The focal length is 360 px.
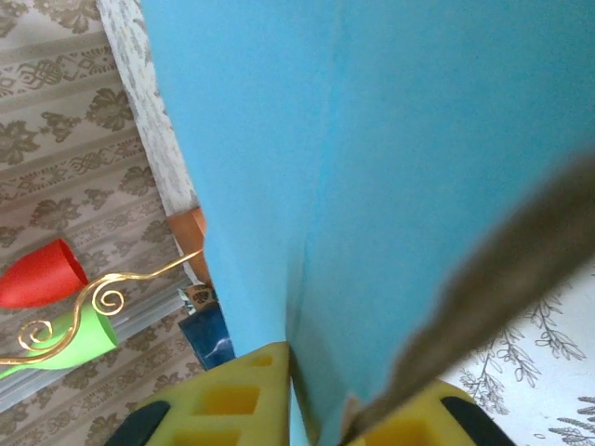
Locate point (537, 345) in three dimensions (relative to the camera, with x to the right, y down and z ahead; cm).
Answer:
(8.9, 4.6, 13.4)

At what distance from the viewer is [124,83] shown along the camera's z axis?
47.6 cm

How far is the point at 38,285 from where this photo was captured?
1.624 feet

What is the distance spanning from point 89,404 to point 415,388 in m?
0.878

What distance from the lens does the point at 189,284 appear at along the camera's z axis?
893 millimetres

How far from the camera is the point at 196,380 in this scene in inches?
2.82

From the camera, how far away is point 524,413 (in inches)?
6.14

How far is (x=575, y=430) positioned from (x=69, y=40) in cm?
56.5

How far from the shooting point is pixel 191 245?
0.517 m

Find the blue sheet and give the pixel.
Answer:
[417, 140]

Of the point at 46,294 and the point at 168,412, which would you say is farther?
the point at 46,294

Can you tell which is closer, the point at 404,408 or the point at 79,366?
the point at 404,408

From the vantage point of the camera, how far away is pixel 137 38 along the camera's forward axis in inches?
13.77

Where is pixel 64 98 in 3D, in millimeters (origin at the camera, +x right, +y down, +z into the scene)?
(-306, -162, 466)

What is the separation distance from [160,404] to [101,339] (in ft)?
1.762

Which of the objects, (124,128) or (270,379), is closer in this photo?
(270,379)

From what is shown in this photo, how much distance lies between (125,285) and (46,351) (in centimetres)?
34.2

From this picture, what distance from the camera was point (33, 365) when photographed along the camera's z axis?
18.55 inches
